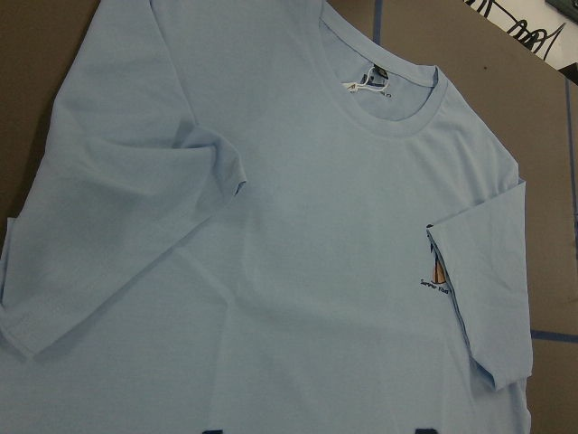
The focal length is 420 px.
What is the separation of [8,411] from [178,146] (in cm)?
18.4

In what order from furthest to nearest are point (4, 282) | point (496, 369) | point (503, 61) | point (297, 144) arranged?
point (503, 61) → point (496, 369) → point (297, 144) → point (4, 282)

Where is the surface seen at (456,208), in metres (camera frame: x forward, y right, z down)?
(0.458, 0.182, -0.012)

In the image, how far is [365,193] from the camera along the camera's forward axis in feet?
1.269

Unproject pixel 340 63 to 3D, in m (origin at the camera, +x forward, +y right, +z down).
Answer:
(0.395, 0.048, -0.146)

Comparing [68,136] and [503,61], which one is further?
[503,61]

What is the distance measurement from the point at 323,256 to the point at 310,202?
0.153ft

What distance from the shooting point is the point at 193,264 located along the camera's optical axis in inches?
11.36

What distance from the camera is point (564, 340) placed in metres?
0.538

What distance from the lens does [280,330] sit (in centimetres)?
31.7

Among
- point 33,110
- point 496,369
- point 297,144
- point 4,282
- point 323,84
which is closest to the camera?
point 4,282

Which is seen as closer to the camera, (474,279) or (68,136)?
(68,136)

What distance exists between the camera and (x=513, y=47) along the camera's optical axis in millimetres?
586

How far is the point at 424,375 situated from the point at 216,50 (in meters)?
0.337

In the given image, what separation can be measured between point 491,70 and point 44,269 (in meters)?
0.551

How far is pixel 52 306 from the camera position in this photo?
239 millimetres

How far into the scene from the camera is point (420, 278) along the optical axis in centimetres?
40.9

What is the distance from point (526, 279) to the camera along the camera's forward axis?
0.508 metres

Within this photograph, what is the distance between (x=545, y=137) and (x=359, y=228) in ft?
1.293

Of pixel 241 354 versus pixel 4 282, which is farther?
pixel 241 354

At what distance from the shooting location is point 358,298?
36.3 cm

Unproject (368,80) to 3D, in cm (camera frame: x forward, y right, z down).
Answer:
(41.3, 7.8, -13.6)

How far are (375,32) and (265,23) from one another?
5.29 inches
